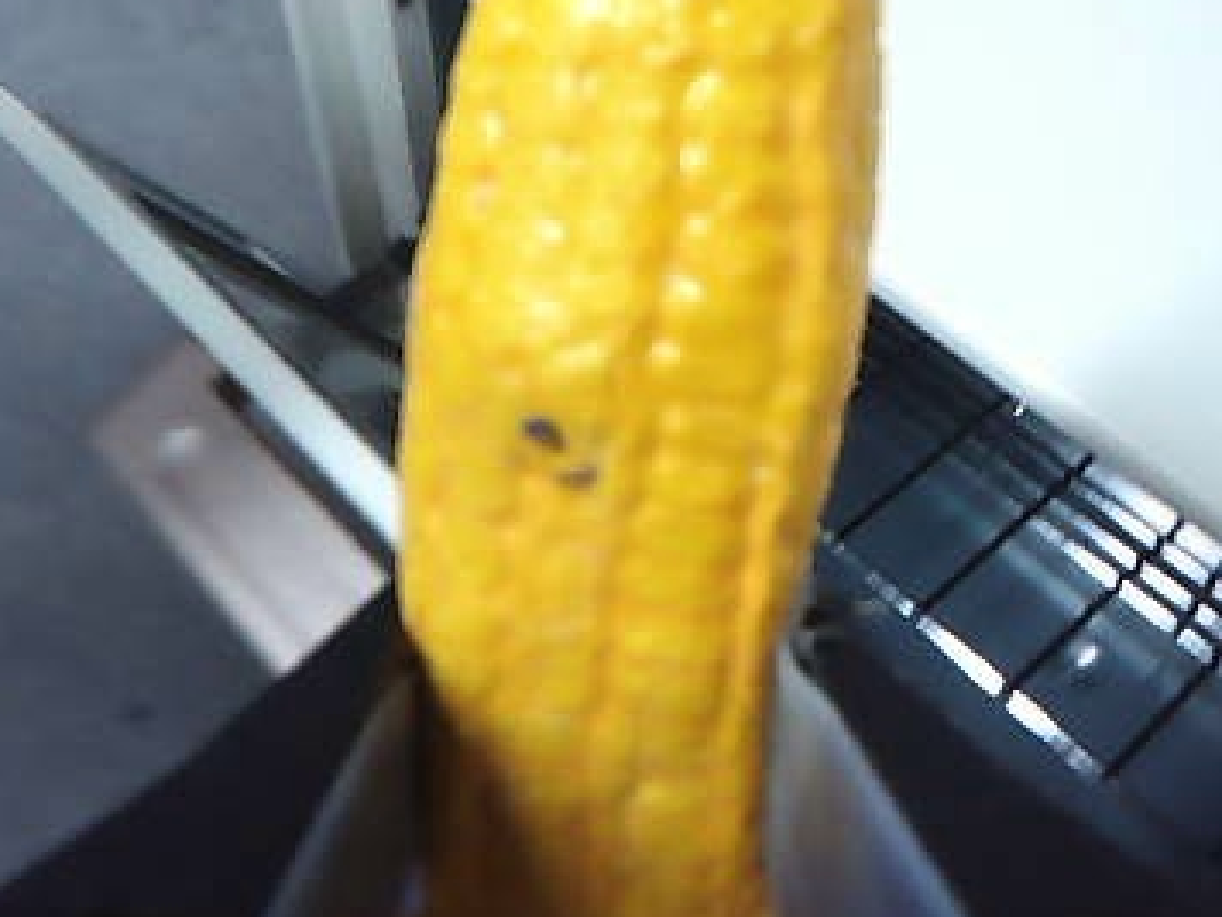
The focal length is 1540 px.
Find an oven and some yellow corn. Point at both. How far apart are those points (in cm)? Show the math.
Oven: at (1189, 22), depth: about 27.6 cm
Yellow corn: at (640, 297), depth: about 10.2 cm
Offset in the image plane: about 11.5 cm
Depth offset = 27.6 - 10.2 = 17.4 cm
Total distance = sqrt(offset in the image plane^2 + depth offset^2) = sqrt(11.5^2 + 17.4^2) = 20.9 cm
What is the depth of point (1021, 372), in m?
0.227
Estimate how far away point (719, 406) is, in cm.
10.5
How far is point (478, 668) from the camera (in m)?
0.112
